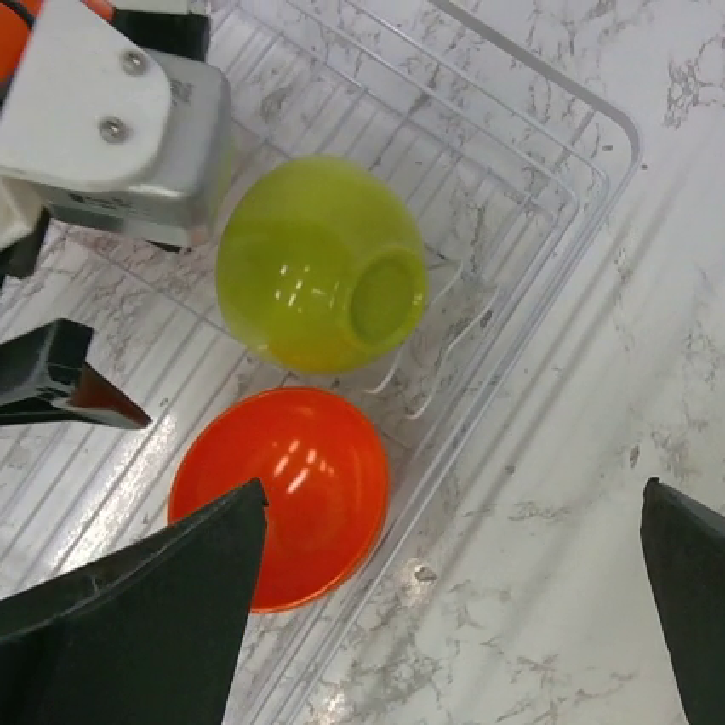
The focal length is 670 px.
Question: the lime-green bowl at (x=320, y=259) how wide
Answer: roughly 9.6 cm

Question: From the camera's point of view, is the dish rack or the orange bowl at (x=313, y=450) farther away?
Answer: the dish rack

